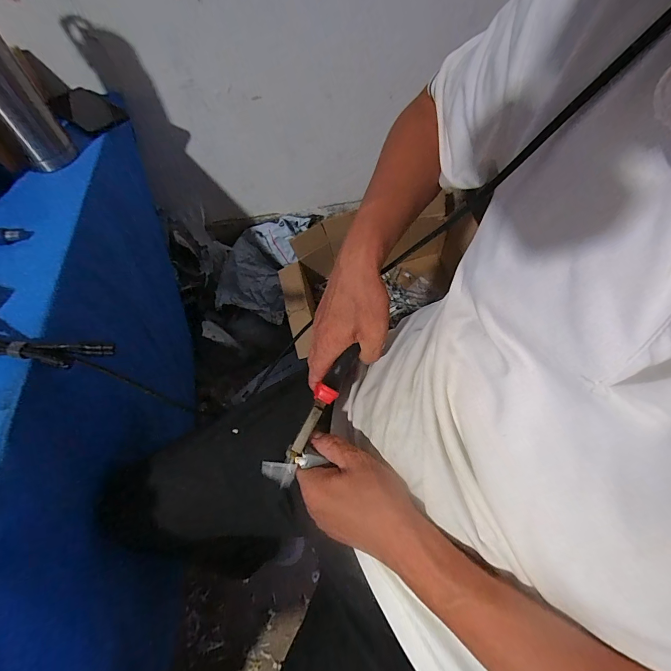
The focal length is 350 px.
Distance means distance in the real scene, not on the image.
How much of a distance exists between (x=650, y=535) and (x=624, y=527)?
11mm

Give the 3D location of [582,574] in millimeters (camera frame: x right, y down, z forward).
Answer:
(141, 137, 200)

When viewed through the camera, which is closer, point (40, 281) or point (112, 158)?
point (40, 281)

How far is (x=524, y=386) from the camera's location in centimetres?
22.5

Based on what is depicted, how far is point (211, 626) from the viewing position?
740 mm

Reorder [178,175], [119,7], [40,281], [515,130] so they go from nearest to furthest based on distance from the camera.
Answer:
[515,130] → [40,281] → [119,7] → [178,175]

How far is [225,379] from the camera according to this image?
3.236 ft

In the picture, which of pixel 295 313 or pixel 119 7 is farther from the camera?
pixel 295 313

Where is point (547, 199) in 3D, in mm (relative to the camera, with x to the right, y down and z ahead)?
(126, -81, 208)

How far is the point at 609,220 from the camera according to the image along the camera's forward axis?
0.170m

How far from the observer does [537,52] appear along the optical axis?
0.212 meters

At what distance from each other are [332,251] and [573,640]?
85.9cm

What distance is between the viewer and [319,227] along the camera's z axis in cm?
89.2

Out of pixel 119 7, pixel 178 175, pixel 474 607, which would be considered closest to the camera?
pixel 474 607

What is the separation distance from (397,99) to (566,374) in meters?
0.777

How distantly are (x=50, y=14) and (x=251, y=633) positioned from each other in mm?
1201

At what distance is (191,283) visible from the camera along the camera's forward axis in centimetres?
89.4

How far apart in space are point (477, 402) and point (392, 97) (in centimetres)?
75.6

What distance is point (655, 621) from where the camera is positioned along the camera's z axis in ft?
0.581

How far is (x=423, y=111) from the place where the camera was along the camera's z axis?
1.166 ft

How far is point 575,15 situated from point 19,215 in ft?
2.095

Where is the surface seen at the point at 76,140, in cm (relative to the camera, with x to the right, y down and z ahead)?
(-44.5, -33.6, 60.0)
